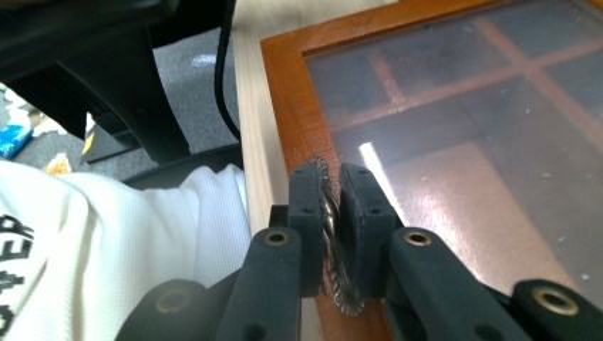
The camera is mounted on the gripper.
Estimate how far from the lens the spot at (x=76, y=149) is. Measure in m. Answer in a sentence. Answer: Along the camera's viewing axis, the spot at (x=76, y=149) is 1.413 m out.
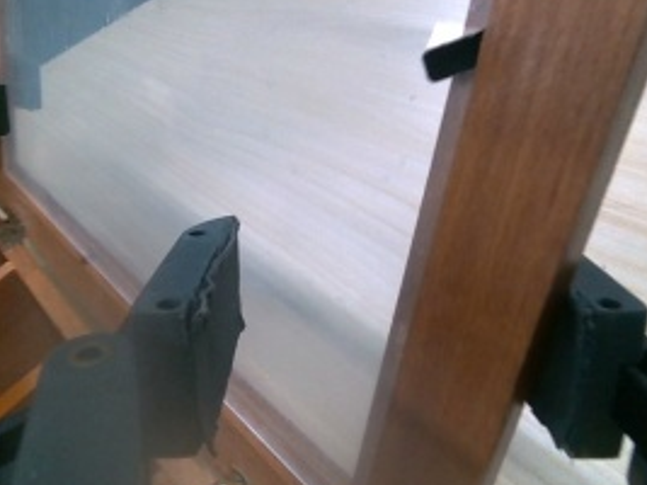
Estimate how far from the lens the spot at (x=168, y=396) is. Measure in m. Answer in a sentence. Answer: Along the camera's viewing axis, the spot at (x=168, y=396) is 0.075 m out.
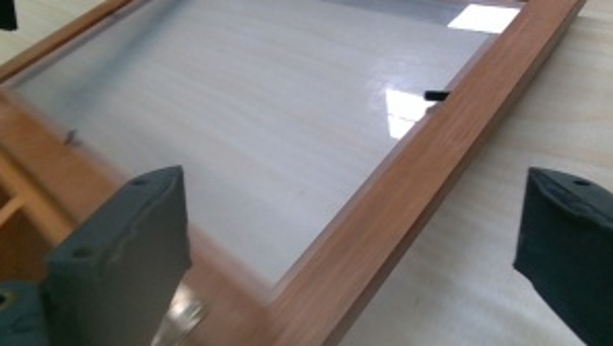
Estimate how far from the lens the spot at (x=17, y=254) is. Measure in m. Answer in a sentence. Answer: Along the camera's viewing axis, the spot at (x=17, y=254) is 0.170 m out.
